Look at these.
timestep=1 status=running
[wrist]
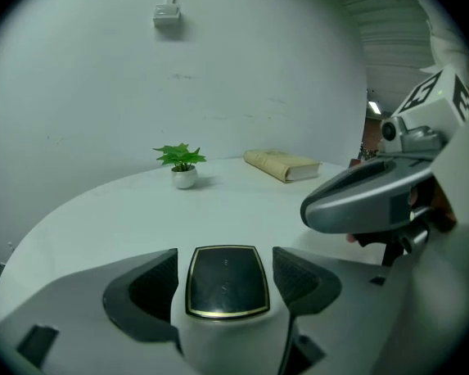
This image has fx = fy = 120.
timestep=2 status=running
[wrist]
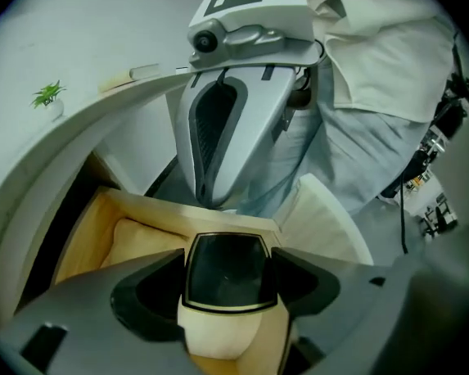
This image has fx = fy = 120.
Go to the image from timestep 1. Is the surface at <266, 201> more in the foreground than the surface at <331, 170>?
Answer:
Yep.
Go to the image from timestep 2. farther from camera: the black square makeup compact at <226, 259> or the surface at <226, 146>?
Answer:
Probably the black square makeup compact at <226, 259>.
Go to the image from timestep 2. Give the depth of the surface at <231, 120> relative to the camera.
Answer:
Roughly 7.0 cm.
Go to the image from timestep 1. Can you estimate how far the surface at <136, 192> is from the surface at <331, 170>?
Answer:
Roughly 69.2 cm in a straight line.
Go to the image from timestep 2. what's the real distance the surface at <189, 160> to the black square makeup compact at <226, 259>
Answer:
They're about 8.3 cm apart.
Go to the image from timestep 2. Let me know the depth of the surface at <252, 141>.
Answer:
It's 6.6 cm away.
